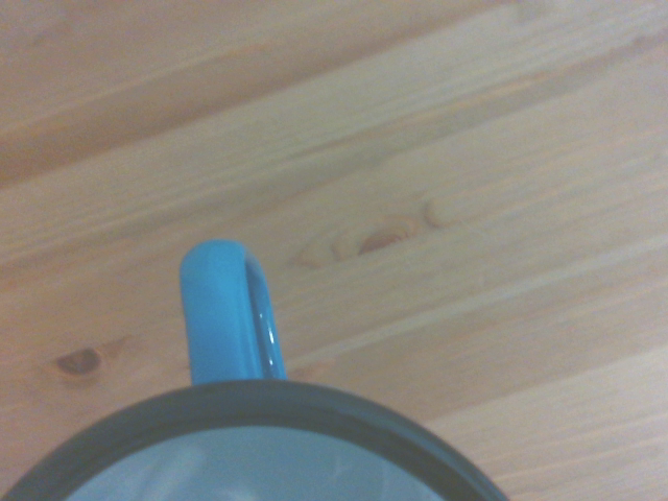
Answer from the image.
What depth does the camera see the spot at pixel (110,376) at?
Looking through the camera, the spot at pixel (110,376) is about 341 millimetres away.
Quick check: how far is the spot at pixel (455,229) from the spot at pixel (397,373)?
The estimated distance from the spot at pixel (397,373) to the spot at pixel (455,229) is 82 millimetres.
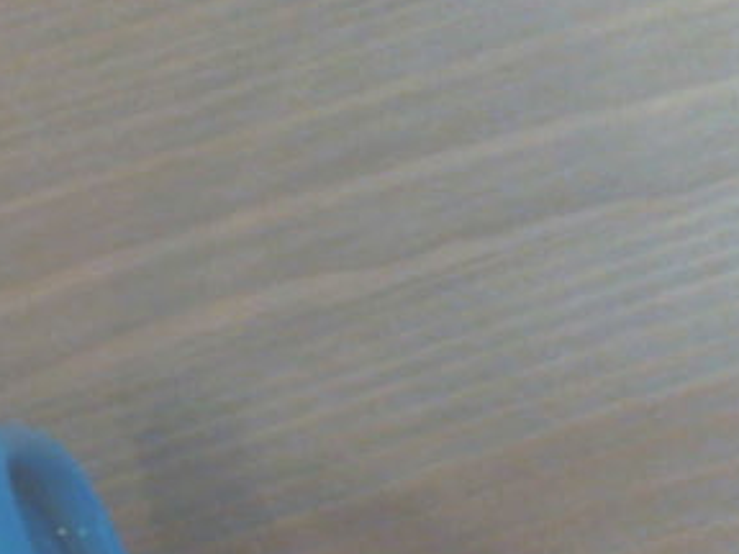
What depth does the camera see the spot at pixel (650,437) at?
Looking through the camera, the spot at pixel (650,437) is about 177 millimetres away.
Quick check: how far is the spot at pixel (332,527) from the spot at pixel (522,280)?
The estimated distance from the spot at pixel (522,280) to the spot at pixel (332,527) is 35 millimetres.
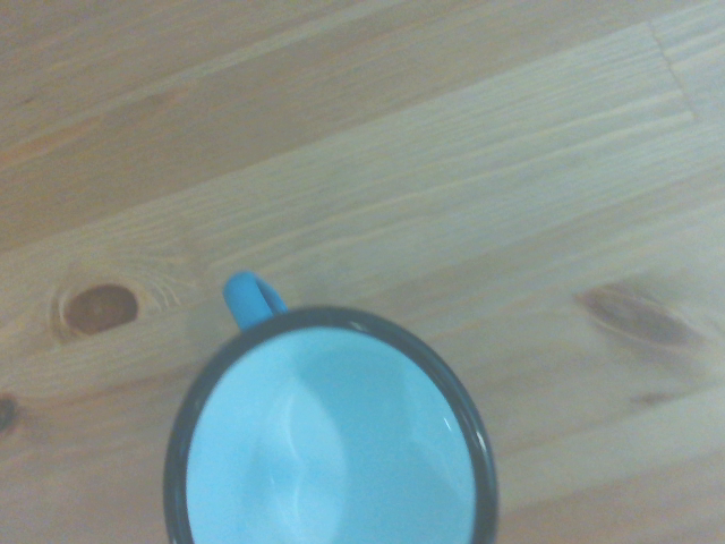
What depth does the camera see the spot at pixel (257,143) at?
Looking through the camera, the spot at pixel (257,143) is about 300 millimetres away.
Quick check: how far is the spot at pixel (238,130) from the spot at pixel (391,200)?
The estimated distance from the spot at pixel (391,200) to the spot at pixel (238,130) is 76 millimetres.
